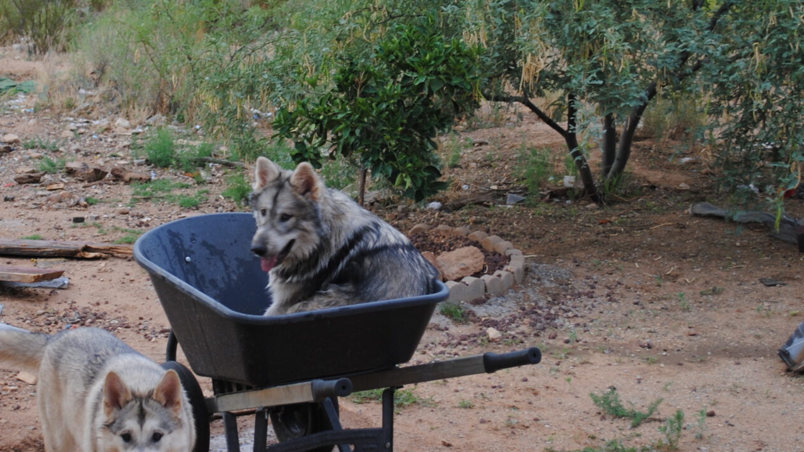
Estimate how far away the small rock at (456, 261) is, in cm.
668.4
